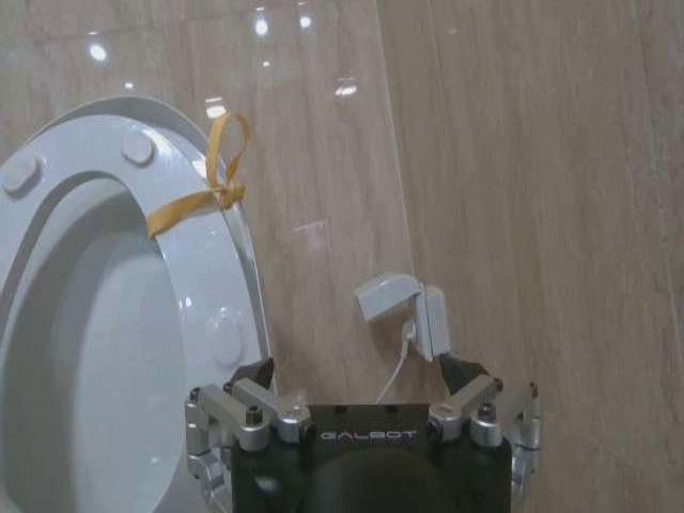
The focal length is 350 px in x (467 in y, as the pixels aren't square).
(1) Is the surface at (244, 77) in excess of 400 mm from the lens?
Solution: Yes
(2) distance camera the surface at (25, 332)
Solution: 391 mm
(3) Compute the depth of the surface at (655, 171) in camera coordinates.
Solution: 240 mm
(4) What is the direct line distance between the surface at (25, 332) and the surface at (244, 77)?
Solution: 515 mm
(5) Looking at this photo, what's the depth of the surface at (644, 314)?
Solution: 260 mm
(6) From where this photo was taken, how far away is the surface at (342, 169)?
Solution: 734 mm
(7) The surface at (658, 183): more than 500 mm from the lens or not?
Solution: No
